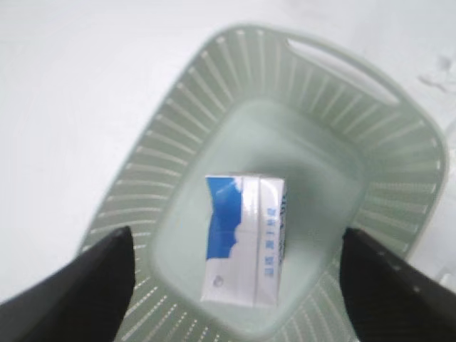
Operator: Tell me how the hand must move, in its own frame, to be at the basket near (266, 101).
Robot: right 2.5cm, up 2.2cm, forward 16.5cm
